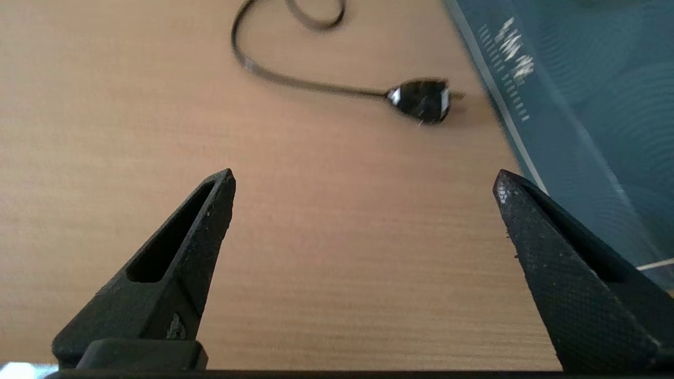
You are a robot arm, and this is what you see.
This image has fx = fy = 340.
<question>If I'm looking through this camera, how far away is the spot at pixel 264,190 (m)? No need to be exact.</question>
<answer>Somewhere near 0.23 m.</answer>
<question>How big is the depth gap between the spot at pixel 286,16 and the spot at pixel 530,359 (m)? No need to be exact.</question>
<answer>0.09 m.</answer>
<question>What is the true 3D distance from the spot at pixel 69,101 to the spot at pixel 264,190 (m)? No need to be exact.</question>
<answer>approx 0.16 m</answer>
